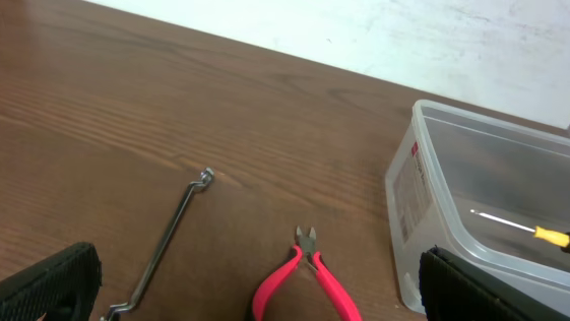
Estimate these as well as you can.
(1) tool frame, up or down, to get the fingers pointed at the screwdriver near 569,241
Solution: down
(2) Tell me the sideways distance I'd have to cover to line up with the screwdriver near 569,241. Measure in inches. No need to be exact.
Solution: right by 10 inches
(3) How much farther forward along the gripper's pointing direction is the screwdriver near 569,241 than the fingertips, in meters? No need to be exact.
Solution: 0.15 meters
